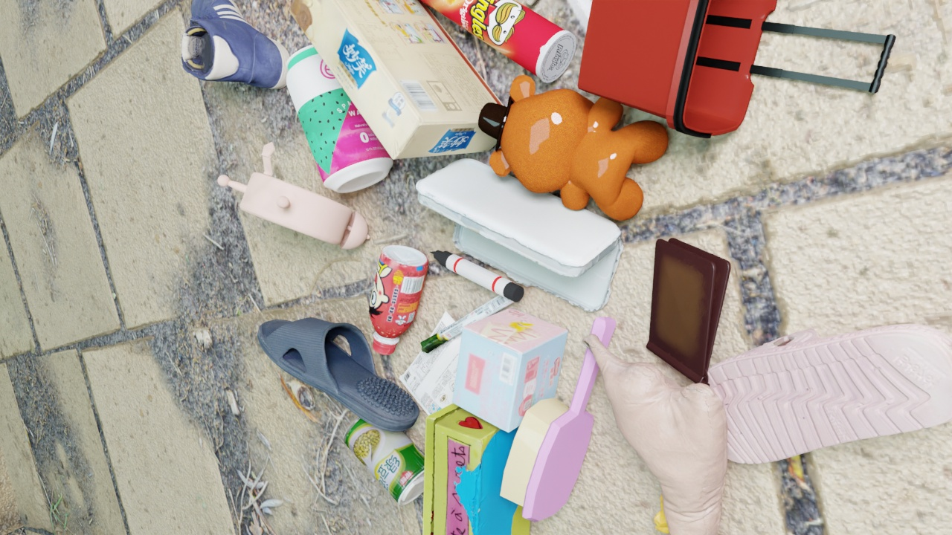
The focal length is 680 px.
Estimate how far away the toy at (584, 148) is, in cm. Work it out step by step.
Edges: (478, 118), (642, 192)
Real span across the view ≈ 17.0 cm
Span in the image = √((642 − 478)² + (192 − 118)²) = 180 px
Distance from the camera = focal length × real span / span in the image = 680 × 17.0 / 180 = 64.2 cm
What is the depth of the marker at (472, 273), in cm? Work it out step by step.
Edges: (431, 253), (523, 295)
Real span across the view ≈ 11.5 cm
Span in the image = √((523 − 431)² + (295 − 253)²) = 101 px
Distance from the camera = focal length × real span / span in the image = 680 × 11.5 / 101 = 77.4 cm
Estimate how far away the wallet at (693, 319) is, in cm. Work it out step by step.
Edges: (696, 247), (671, 366)
Real span across the view ≈ 11.1 cm
Span in the image = √((696 − 671)² + (366 − 247)²) = 122 px
Distance from the camera = focal length × real span / span in the image = 680 × 11.1 / 122 = 61.9 cm
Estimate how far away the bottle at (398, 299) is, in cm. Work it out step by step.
Edges: (407, 246), (381, 354)
Real span across the view ≈ 13.9 cm
Span in the image = √((407 − 381)² + (354 − 246)²) = 111 px
Distance from the camera = focal length × real span / span in the image = 680 × 13.9 / 111 = 85.2 cm
